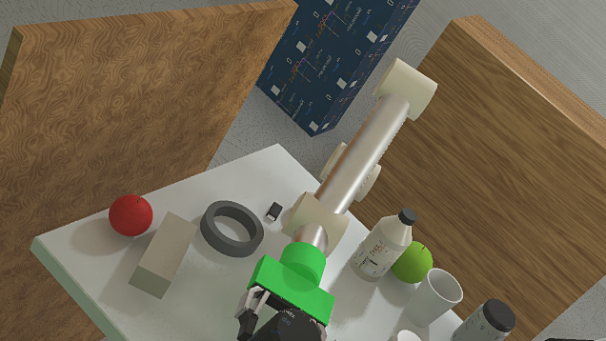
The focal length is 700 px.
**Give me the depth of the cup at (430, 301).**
~116.9 cm.

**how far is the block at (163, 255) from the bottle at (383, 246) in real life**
~38.5 cm.

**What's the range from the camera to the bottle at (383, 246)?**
~118.7 cm.

